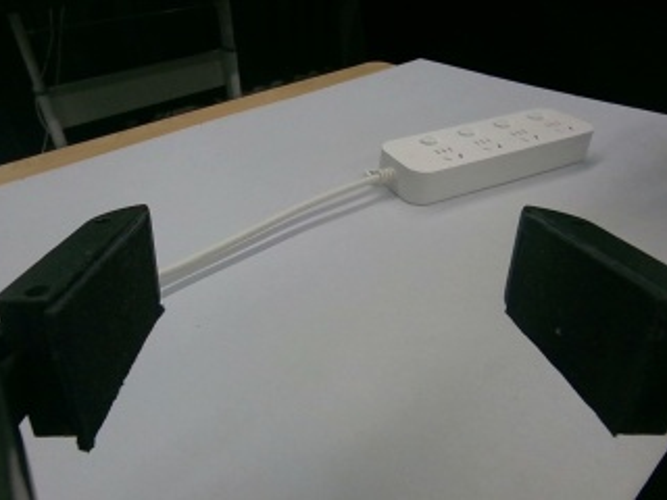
1. How far back from the lens is pixel (305, 248)? Give it in inches. Roughly is fine. Leave out the unit.
13
2. Depth of the power strip @ (486, 155) from the viewer? Give it in inches. Roughly is fine. Leave out the unit. Not visible? Then just say "unknown".
16
